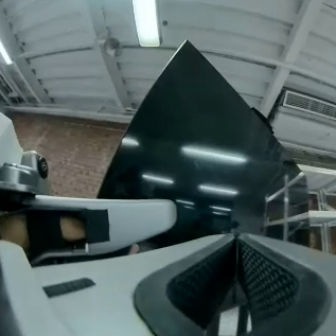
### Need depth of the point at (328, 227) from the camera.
1.20 m

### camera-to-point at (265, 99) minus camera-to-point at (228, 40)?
0.31 m

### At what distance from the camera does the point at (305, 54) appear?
0.94 m

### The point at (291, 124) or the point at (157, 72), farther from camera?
the point at (157, 72)

